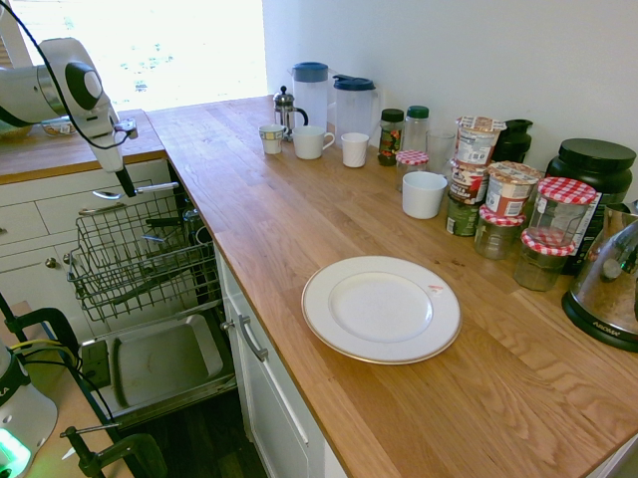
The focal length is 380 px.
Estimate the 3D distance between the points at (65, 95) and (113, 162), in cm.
15.9
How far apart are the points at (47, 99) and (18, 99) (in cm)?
4.6
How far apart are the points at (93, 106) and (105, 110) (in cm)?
8.0
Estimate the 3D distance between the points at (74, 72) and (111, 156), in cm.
17.4
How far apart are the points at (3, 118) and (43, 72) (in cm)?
11.4
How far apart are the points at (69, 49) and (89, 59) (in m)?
0.049
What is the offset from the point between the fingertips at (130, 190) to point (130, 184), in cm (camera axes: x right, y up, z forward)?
1.0, 1.2, -2.0
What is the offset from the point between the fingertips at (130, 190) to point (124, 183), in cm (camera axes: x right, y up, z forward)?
-0.1, 1.4, -2.8
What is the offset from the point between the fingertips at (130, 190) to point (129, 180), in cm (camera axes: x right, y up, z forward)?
1.1, 2.1, -2.7
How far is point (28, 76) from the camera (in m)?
0.689
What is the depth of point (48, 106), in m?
0.708
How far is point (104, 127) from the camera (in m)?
0.796
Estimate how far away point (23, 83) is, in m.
0.687
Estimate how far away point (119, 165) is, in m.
0.834
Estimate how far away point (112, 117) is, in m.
0.839
